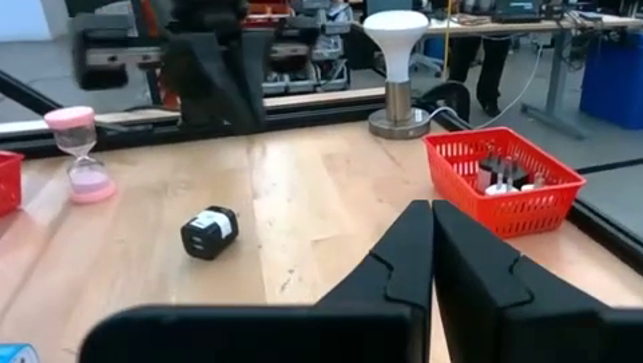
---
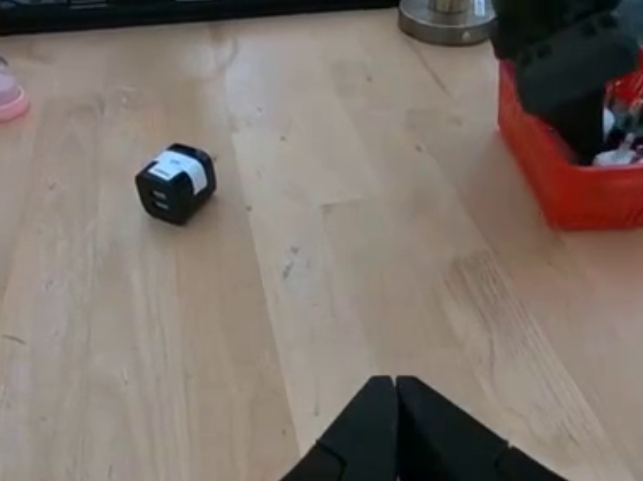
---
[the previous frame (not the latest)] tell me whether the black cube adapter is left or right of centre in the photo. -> Left.
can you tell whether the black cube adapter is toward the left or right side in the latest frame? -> Left.
